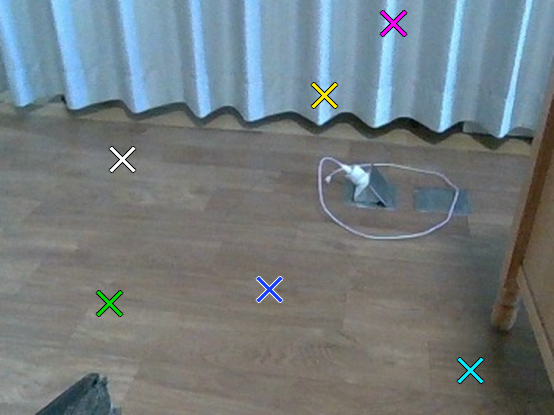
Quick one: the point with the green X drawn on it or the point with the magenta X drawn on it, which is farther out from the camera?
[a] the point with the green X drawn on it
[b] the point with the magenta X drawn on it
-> [b]
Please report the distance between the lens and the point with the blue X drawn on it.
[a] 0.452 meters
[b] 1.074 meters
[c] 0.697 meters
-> [b]
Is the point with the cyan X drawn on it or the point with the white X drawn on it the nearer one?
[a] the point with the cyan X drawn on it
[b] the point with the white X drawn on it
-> [a]
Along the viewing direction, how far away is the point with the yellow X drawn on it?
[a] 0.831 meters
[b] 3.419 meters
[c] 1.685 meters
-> [c]
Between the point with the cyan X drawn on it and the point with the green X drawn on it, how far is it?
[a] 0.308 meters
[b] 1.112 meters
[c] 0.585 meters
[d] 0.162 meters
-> [c]
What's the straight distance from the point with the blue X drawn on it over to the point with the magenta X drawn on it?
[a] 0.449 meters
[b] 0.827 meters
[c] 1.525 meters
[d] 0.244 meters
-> [b]
